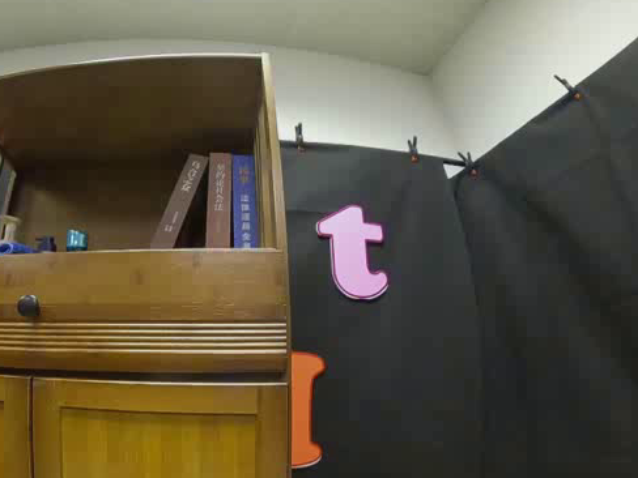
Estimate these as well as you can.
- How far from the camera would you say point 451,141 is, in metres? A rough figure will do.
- 2.59 metres
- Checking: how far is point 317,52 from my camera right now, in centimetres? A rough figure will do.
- 275 centimetres
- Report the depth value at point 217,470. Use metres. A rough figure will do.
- 0.38 metres
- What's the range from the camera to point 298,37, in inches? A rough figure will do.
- 102 inches
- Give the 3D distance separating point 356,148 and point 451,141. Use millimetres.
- 1390 millimetres
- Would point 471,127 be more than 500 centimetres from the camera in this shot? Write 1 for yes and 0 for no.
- 0
